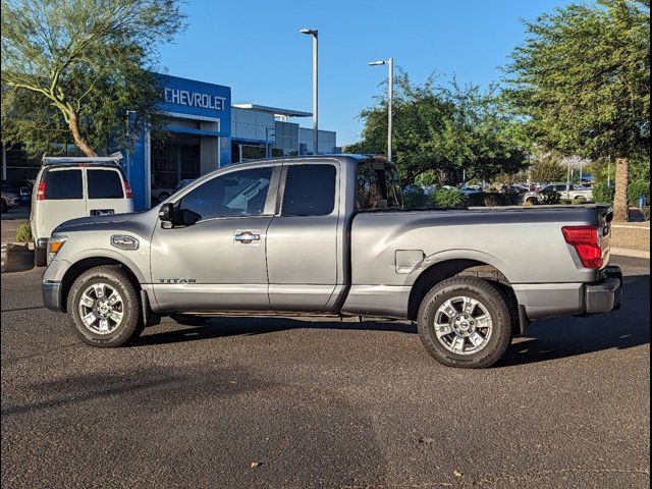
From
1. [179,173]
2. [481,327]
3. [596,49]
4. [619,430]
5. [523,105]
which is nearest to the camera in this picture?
[619,430]

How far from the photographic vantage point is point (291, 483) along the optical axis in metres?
3.71

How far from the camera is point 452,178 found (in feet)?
115

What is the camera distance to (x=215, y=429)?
14.7ft

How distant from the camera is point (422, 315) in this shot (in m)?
6.13

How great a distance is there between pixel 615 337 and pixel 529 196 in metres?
32.9

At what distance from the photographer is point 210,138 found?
4250 cm

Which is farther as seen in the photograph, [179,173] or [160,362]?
[179,173]

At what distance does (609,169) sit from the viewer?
3188 centimetres

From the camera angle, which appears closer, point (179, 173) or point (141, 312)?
point (141, 312)

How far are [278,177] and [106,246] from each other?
179 centimetres

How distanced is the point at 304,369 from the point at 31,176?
39.8 metres

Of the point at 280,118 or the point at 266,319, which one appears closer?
the point at 266,319

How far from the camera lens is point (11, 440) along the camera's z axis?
159 inches

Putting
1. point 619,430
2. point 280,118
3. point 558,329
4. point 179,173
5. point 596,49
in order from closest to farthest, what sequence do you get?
1. point 619,430
2. point 558,329
3. point 596,49
4. point 179,173
5. point 280,118

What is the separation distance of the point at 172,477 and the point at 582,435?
250cm

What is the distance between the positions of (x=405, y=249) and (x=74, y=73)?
15487mm

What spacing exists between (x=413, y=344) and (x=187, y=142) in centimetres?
4108

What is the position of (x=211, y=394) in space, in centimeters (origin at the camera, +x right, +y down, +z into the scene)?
(-85, 111, 527)

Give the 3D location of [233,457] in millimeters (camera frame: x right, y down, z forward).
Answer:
(-521, 1207, 4020)

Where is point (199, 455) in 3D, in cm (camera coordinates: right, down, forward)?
(-72, 120, 403)

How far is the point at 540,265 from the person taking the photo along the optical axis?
5.86 m

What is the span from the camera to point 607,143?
1869 cm
